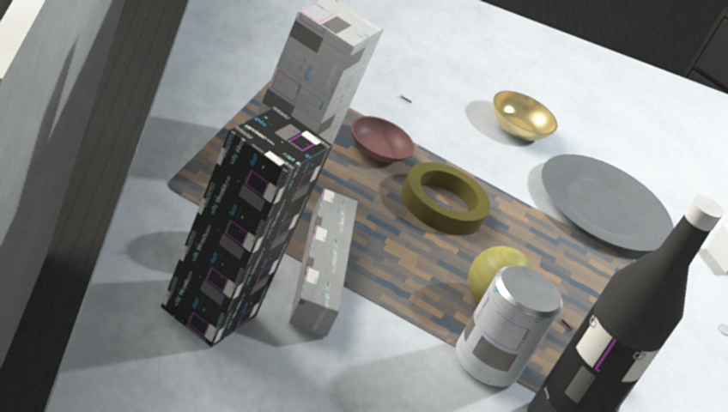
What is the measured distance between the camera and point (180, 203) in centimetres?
139.8

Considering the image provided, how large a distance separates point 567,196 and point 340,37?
46.2 centimetres

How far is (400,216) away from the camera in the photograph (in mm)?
1530

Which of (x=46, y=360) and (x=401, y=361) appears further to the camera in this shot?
(x=46, y=360)

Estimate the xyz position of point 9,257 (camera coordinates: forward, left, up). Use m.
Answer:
(1.521, 0.411, -0.059)

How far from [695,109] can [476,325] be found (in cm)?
87.6

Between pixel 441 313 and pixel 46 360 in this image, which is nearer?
pixel 441 313

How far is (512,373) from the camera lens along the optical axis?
1.34 metres

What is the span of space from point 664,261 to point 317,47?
1.436 feet

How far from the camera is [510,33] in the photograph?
2022 millimetres

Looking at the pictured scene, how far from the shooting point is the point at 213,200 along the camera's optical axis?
1.18 m

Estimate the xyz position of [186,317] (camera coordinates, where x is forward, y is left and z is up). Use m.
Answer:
(1.249, 0.169, -0.106)

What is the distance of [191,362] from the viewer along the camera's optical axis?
122.2cm

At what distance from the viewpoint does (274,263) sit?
4.096ft

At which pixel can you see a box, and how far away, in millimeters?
(245, 223), 1169 millimeters

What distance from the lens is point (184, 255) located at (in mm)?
1222

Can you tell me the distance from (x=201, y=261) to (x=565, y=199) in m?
0.62

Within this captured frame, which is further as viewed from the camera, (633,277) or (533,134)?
(533,134)
